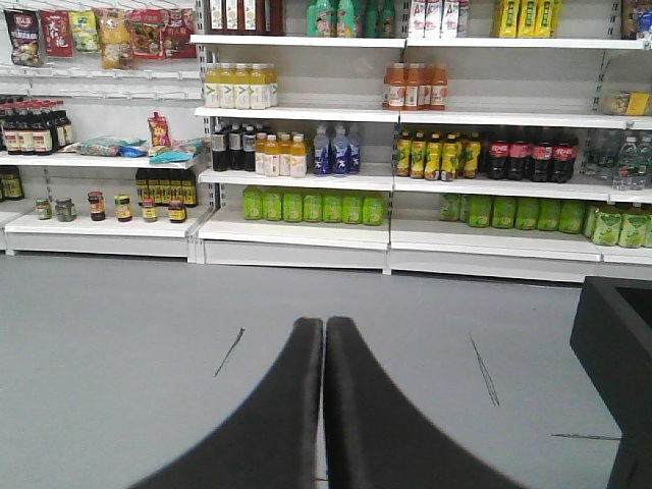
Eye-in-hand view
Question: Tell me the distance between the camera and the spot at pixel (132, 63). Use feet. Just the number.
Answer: 8

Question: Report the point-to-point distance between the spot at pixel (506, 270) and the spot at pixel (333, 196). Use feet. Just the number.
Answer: 3

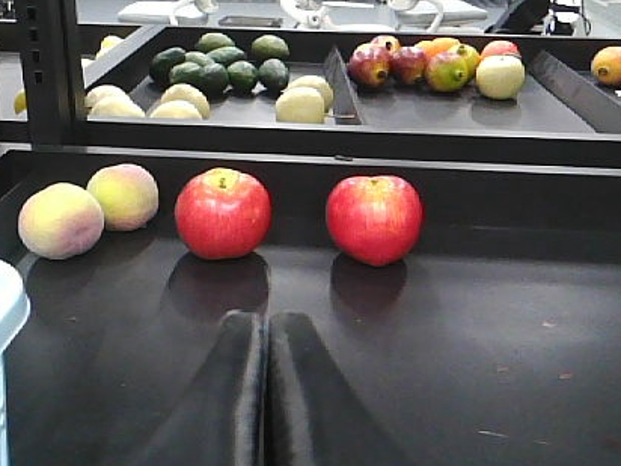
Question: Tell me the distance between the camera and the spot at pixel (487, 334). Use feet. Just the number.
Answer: 2

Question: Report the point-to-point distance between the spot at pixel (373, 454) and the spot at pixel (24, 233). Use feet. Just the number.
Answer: 2

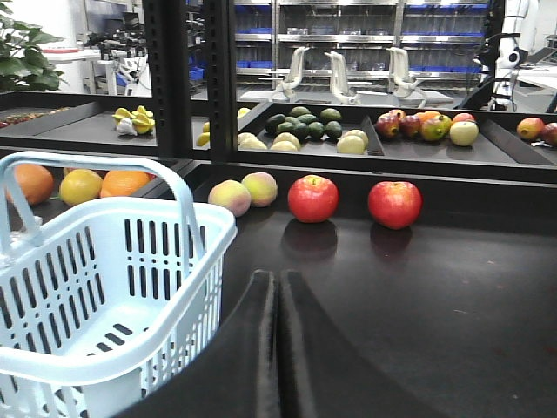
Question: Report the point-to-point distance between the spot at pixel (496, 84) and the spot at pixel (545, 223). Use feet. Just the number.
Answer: 5

